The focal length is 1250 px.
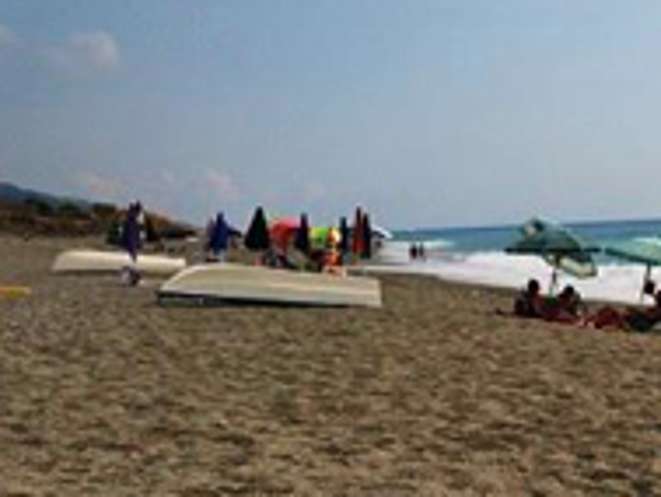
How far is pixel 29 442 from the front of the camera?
7897 mm

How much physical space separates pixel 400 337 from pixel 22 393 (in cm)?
493

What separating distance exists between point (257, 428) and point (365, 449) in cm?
101

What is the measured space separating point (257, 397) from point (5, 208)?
211 ft

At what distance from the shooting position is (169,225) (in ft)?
216

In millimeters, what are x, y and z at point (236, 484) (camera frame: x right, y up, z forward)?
(-448, -1208, 6725)

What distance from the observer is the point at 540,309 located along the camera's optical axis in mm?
17652

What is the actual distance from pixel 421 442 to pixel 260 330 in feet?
22.4

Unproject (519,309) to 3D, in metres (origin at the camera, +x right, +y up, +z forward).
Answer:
(2.68, -0.88, 17.67)

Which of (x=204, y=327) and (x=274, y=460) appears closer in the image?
(x=274, y=460)

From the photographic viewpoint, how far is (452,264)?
162 feet

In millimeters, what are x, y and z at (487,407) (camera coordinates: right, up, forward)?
(1136, -1150, 9020)

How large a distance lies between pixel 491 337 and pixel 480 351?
1516 millimetres

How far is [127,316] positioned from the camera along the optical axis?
16.1 m

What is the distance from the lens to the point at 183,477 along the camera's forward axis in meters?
6.91

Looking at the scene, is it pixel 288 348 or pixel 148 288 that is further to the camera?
pixel 148 288

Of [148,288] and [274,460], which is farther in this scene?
[148,288]

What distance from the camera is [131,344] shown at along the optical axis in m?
13.0

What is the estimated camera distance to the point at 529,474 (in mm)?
6781

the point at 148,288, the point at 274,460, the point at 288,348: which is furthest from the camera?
the point at 148,288

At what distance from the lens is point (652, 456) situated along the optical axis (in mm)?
7187

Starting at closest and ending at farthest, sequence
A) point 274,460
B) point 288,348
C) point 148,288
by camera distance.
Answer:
point 274,460 → point 288,348 → point 148,288

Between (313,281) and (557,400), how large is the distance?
8.59m
